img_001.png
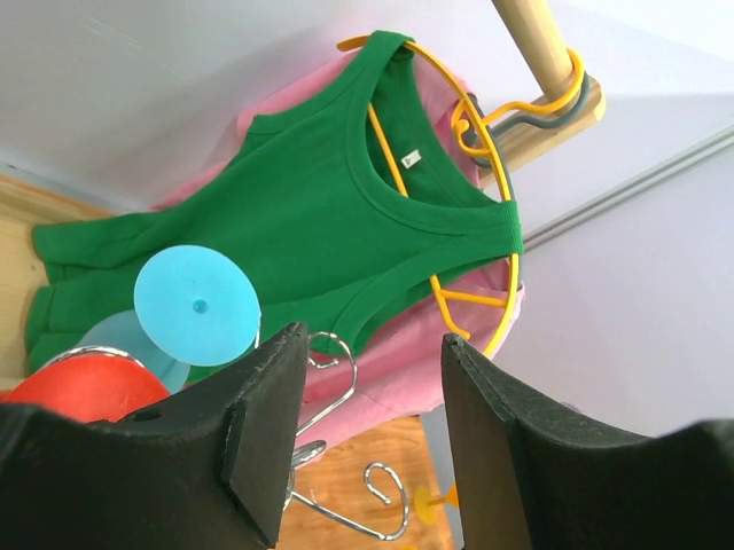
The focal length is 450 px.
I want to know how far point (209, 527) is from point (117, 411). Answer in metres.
0.148 meters

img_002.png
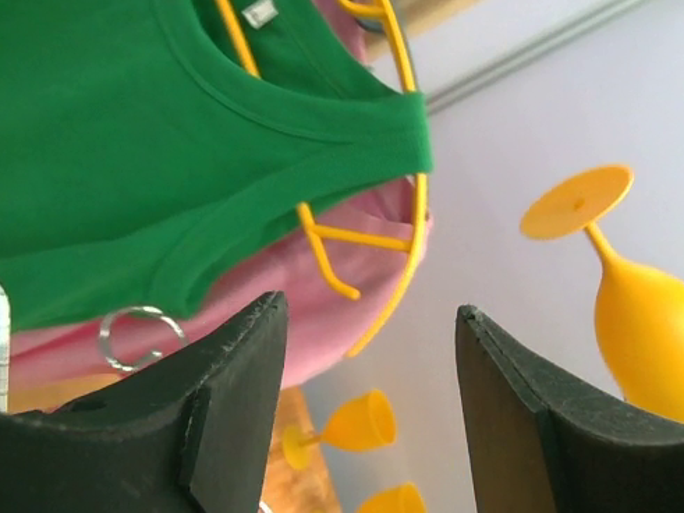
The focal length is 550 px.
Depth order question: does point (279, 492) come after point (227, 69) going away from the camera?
yes

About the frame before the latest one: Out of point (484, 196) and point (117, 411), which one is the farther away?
point (484, 196)

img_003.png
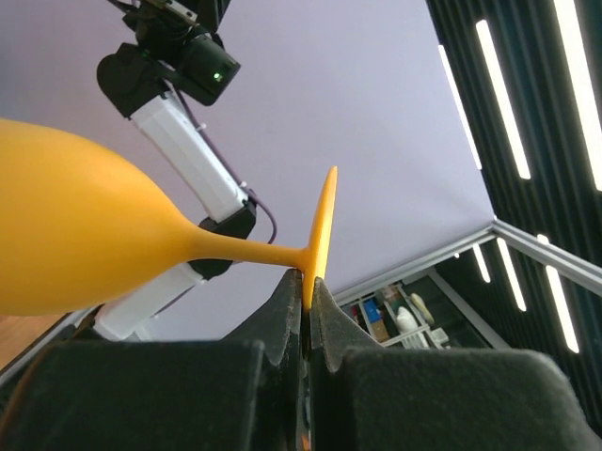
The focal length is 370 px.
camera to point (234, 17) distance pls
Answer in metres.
0.759 meters

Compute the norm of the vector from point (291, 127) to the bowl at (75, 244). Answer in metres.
0.742 meters

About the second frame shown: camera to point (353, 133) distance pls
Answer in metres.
0.288 meters

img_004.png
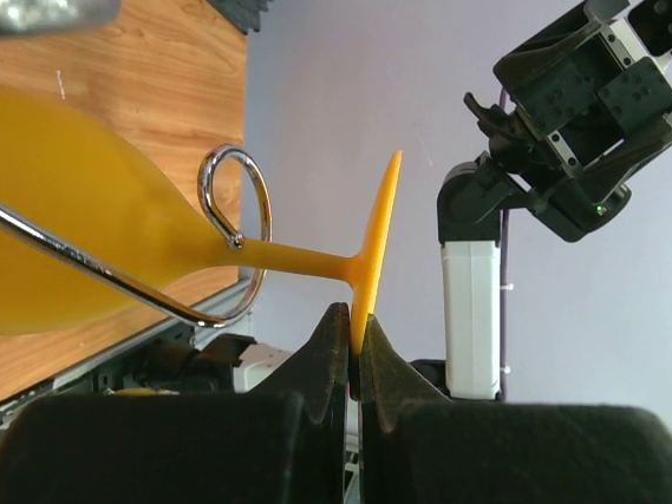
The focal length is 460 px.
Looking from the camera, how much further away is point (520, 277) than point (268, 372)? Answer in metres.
0.203 meters

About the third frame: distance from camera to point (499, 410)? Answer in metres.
0.030 meters

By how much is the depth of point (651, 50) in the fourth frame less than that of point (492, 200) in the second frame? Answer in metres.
0.599 meters

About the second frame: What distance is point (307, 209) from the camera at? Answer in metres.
0.304 meters

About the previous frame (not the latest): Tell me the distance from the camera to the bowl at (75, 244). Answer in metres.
0.123 meters

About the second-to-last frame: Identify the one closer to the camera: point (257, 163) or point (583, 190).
point (257, 163)

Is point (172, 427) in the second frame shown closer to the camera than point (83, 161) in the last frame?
yes

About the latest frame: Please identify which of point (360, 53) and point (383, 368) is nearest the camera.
point (383, 368)

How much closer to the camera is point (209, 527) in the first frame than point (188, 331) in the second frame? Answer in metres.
0.305 meters

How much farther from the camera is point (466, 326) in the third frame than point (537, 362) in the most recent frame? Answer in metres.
3.889 meters

